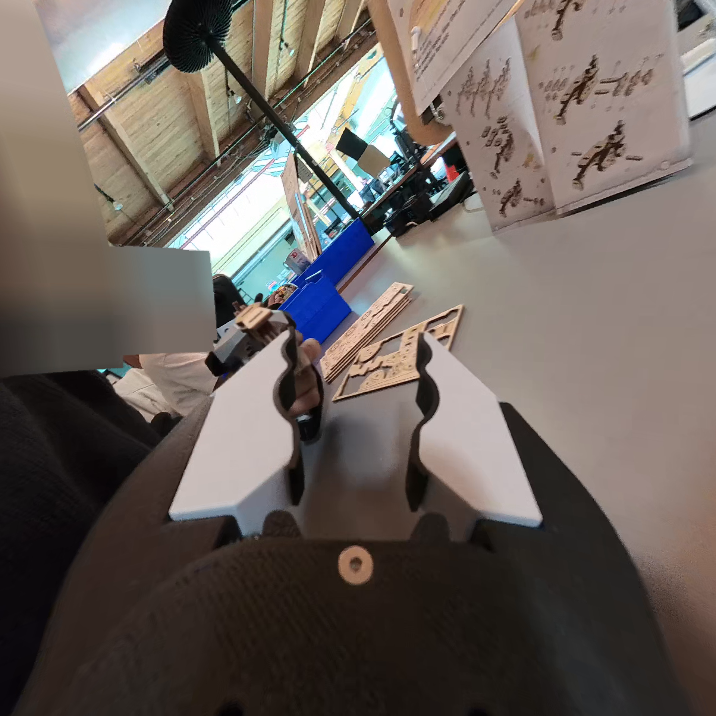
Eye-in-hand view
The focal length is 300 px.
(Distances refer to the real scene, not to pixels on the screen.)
Input: What is the Euclidean distance between point (447, 439) and point (578, 166)? Reply in plain English.
Output: Around 0.296 m, point to point.
Input: Where along the depth axis is the punched plywood sheet at (403, 360), counting from the camera? Reply in plain English.
Output: 0.308 m.
Input: Work out how far point (62, 425) is from the camera's viewpoint. Reply in plain English.
Output: Maybe 0.238 m.
Input: Which lies at a shorter distance from the camera: point (447, 439) or point (213, 50)? Reply in plain English.
Output: Point (447, 439), by the look of it.
Input: What is the depth value of point (239, 26)? Reply in plain English.
Output: 3.979 m.
Input: Quick one: depth of point (533, 329)? Reply in plain English.
Output: It's 0.205 m away.
Input: Tell me the distance between the punched plywood sheet at (403, 360) and point (213, 50). Reply in plain English.
Output: Close to 1.986 m.
